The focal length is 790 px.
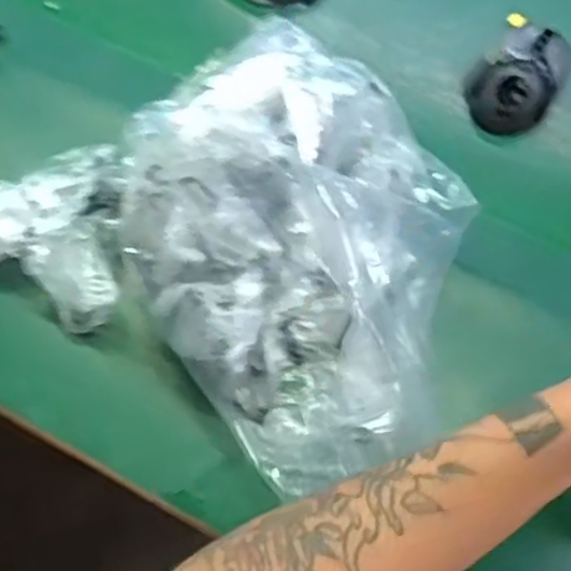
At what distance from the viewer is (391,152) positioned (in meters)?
0.540

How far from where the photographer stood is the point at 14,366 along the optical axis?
21.69 inches

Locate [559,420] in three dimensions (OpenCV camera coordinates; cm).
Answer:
(13.1, 6.5, 37.5)

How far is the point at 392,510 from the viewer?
0.380 meters

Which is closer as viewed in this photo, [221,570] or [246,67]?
[221,570]

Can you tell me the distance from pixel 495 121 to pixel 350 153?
6.52 inches

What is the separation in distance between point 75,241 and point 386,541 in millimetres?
300

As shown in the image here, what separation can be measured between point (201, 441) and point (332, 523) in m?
0.160

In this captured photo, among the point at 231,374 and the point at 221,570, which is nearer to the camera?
the point at 221,570

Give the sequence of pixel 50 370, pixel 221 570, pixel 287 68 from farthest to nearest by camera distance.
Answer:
pixel 50 370
pixel 287 68
pixel 221 570

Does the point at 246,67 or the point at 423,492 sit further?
the point at 246,67

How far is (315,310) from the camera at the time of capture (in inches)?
21.40

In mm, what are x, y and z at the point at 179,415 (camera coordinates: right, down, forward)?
(-72, 88, 531)

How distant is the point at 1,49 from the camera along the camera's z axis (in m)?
0.673

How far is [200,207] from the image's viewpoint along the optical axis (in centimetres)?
51.4

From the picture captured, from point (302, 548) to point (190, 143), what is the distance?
0.828 ft

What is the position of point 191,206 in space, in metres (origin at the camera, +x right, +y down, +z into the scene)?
(-0.061, -0.051, 0.514)

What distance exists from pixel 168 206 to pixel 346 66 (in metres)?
0.147

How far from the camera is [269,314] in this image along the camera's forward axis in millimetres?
525

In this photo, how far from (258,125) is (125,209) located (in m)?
0.101

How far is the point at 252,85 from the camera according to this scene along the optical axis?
0.499m

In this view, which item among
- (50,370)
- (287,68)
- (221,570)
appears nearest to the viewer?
(221,570)

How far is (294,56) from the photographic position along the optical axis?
0.501m
